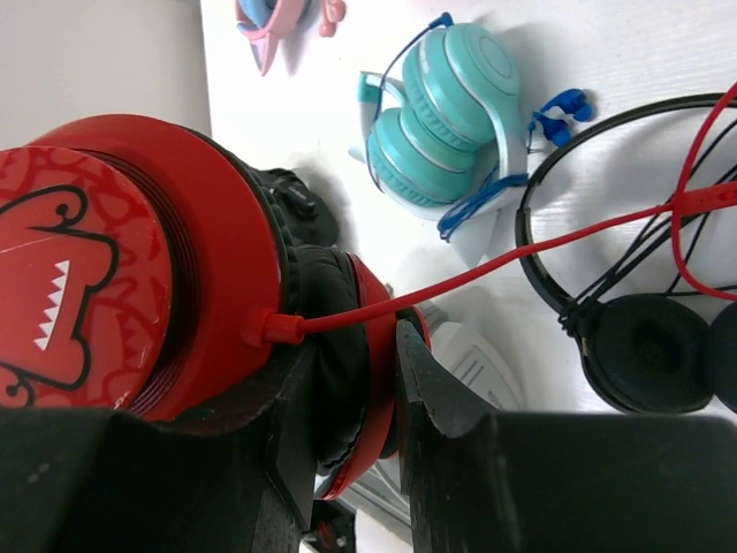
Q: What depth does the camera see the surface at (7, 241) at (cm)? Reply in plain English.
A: The estimated depth of the surface at (7, 241) from the camera is 10.0cm.
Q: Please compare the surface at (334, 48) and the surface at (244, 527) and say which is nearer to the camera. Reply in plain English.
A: Of the surface at (334, 48) and the surface at (244, 527), the camera is closer to the surface at (244, 527).
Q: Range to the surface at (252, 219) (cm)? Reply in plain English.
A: The surface at (252, 219) has a depth from the camera of 11.4cm.
